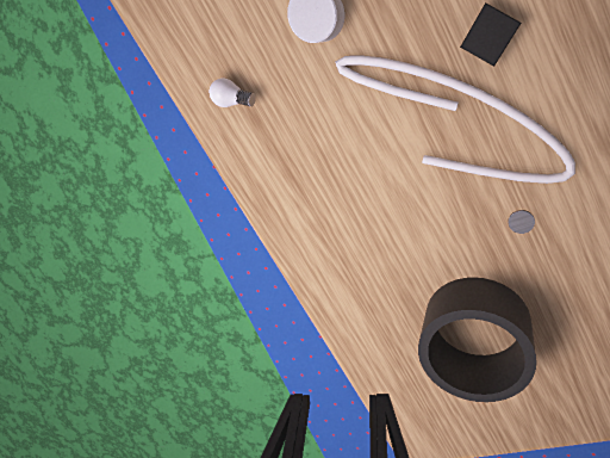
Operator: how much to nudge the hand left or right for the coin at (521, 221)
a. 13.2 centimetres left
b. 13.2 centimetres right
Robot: b. 13.2 centimetres right
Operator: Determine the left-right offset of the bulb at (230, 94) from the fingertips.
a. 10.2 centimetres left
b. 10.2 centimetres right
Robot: a. 10.2 centimetres left
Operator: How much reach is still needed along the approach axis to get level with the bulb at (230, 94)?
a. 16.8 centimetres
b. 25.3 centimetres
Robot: b. 25.3 centimetres
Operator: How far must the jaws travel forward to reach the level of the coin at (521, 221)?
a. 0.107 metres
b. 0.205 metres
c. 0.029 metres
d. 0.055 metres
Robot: b. 0.205 metres
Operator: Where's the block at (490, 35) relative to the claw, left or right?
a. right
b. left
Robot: a. right
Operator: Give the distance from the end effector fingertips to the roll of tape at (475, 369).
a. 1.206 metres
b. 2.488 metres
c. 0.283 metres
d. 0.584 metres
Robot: c. 0.283 metres
